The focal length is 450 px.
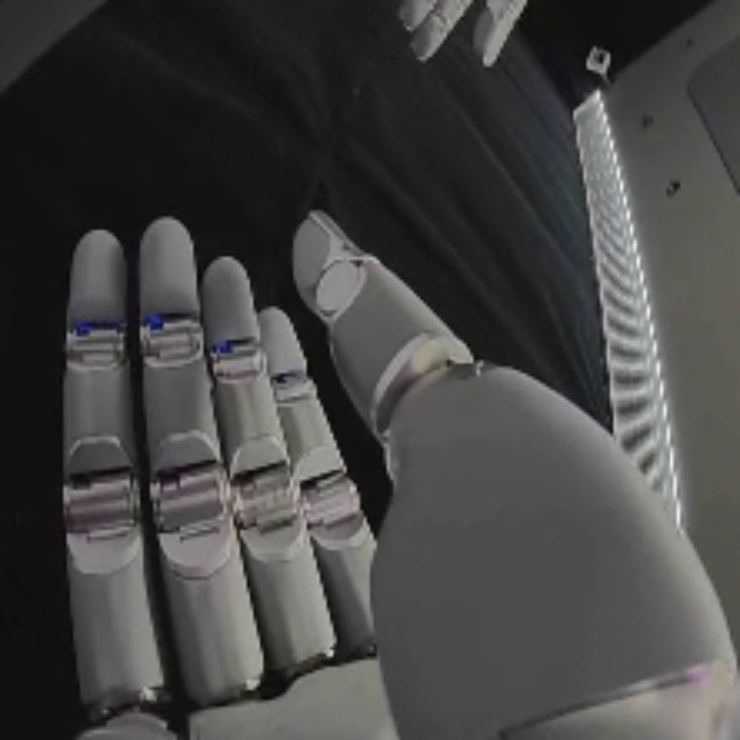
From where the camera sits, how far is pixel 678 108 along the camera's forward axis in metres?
1.845

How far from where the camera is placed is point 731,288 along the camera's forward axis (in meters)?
1.288

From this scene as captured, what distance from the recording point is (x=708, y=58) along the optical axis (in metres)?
1.779

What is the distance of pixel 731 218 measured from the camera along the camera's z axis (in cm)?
138.2

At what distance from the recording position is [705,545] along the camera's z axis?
3.435ft

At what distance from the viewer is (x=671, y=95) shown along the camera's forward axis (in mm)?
1919

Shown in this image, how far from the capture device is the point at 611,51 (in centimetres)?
222.4
